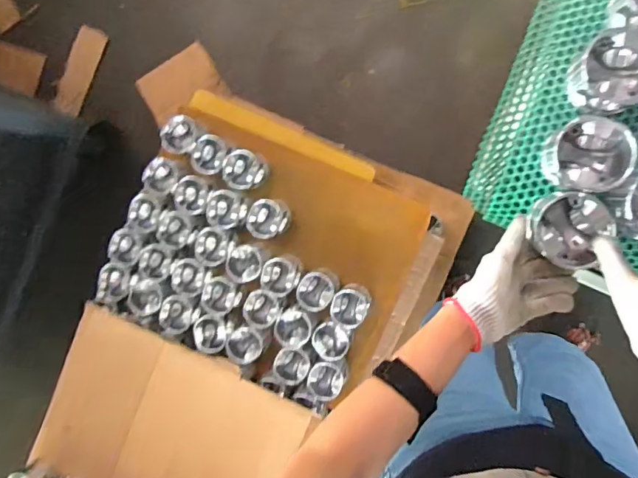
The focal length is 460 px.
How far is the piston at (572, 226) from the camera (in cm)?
50.9
